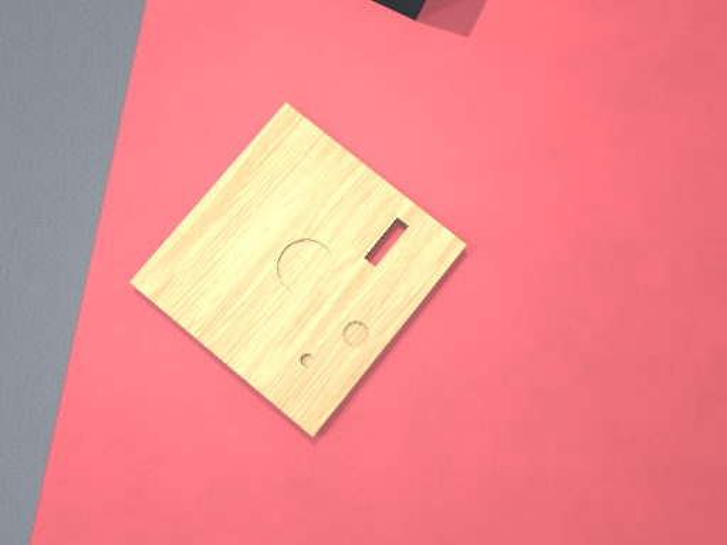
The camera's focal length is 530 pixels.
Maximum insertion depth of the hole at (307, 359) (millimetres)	7mm
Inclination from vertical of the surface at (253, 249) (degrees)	90 degrees
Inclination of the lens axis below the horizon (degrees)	83 degrees
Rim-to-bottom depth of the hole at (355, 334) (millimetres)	6mm
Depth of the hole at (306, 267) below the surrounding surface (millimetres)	4mm
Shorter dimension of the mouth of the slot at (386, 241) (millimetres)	13mm
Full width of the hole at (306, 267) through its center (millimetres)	51mm
